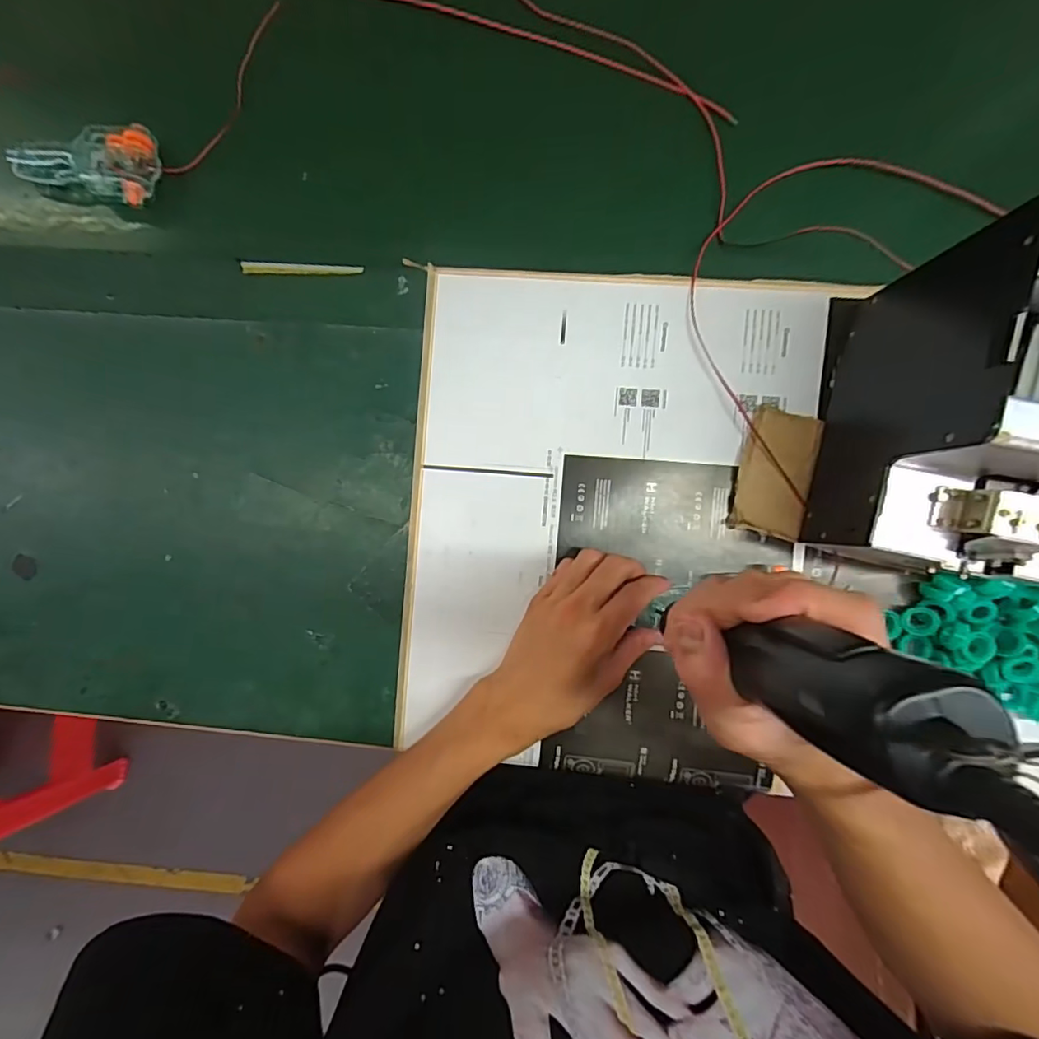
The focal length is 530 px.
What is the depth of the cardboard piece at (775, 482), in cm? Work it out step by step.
Edges: (786, 411), (759, 534)
Physical span ≈ 9.7 cm
Span in pixels = √((786 − 759)² + (534 − 411)²) = 126 px
Depth = focal length × physical span ÷ span in pixels = 530 × 9.7 ÷ 126 = 40.8 cm
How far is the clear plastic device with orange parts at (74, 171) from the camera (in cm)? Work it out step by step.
Edges: (10, 170), (161, 161)
Physical span ≈ 12.9 cm
Span in pixels = √((161 − 10)² + (170 − 161)²) = 151 px
Depth = focal length × physical span ÷ span in pixels = 530 × 12.9 ÷ 151 = 45.3 cm
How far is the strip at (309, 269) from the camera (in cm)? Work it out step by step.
Edges: (239, 268), (362, 272)
Physical span ≈ 10.2 cm
Span in pixels = √((362 − 239)² + (272 − 268)²) = 123 px
Depth = focal length × physical span ÷ span in pixels = 530 × 10.2 ÷ 123 = 44.0 cm
